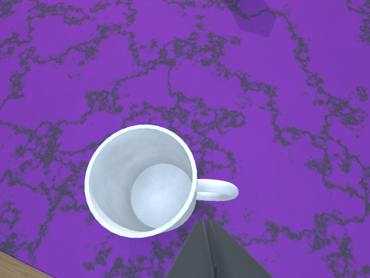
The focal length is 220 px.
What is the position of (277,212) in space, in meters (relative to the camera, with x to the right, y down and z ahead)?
(0.104, 0.082, 0.249)

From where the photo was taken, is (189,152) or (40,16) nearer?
(189,152)

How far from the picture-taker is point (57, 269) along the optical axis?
239 millimetres

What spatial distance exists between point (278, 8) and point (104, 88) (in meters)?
0.30

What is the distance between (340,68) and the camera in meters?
0.31

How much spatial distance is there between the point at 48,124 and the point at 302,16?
0.41m

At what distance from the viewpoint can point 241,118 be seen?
0.29 meters

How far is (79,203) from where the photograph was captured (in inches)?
10.35

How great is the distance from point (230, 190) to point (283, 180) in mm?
121

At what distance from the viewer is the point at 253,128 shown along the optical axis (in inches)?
11.26

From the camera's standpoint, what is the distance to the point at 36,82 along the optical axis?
0.33 meters

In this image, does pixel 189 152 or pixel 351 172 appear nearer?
pixel 189 152

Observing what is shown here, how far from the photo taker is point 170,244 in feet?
0.80

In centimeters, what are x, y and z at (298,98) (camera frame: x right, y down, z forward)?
(15.2, -5.4, 29.8)

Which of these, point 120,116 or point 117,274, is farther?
point 120,116

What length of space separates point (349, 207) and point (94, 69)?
0.38 metres

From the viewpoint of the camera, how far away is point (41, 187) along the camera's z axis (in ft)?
0.89
